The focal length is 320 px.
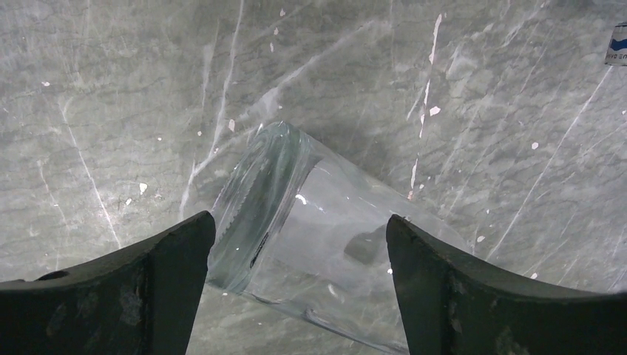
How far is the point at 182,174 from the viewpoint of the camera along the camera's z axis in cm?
20.1

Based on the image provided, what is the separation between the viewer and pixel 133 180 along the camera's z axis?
19.4 centimetres

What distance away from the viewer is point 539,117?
0.865 ft

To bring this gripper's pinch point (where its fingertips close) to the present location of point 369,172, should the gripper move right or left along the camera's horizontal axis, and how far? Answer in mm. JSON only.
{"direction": "right", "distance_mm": 48}

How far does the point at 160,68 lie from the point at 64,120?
0.195 feet

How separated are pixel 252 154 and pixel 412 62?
12.4 centimetres

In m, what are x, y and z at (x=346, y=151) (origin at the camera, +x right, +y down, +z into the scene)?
(0.024, -0.020, 0.226)

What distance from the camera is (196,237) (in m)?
0.125

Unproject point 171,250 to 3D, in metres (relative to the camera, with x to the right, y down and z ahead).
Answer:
(-0.046, 0.023, 0.104)

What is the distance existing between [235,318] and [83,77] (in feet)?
0.645

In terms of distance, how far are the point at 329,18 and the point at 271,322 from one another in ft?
0.769

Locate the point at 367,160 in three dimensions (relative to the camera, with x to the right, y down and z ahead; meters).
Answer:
(0.040, -0.014, 0.234)

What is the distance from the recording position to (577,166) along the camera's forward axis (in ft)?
0.977

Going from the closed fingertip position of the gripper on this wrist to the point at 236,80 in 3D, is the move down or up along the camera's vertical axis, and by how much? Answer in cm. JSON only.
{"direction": "up", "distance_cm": 7.6}

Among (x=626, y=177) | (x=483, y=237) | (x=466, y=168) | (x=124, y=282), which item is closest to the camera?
(x=124, y=282)

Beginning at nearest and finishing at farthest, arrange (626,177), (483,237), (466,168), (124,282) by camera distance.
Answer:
(124,282)
(466,168)
(483,237)
(626,177)

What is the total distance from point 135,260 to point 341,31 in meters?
0.170

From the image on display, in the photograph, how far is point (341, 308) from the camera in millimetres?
278

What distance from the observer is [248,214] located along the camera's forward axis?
22.1 centimetres

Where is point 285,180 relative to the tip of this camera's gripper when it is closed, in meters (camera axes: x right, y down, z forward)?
(-0.013, -0.017, 0.067)

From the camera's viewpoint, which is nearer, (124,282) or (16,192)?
(124,282)

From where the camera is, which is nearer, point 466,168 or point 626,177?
point 466,168

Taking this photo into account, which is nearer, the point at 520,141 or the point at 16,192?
the point at 16,192

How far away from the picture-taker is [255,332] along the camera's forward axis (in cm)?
26.7

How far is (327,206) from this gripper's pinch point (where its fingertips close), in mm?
82

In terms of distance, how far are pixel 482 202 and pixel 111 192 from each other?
288mm

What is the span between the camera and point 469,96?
0.237 meters
